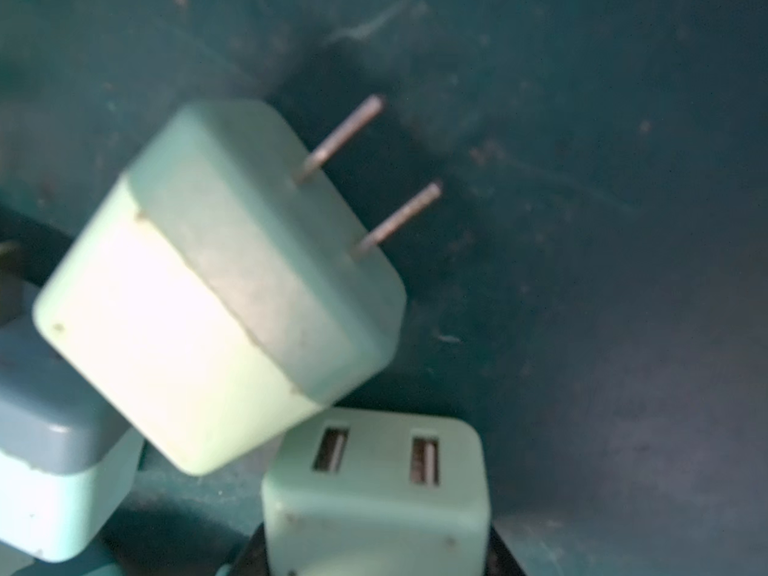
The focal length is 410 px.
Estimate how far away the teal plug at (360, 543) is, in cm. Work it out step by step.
True size: about 3.8 cm
Edge pixels: (266, 533), (484, 558)
Apparent size = sqrt((484 - 266)^2 + (558 - 533)^2) = 219 px
Depth = focal length * true size / apparent size = 410 * 3.8 / 219 = 7.1 cm
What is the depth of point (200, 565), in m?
0.122
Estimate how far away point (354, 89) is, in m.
0.067
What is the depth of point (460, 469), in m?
0.075
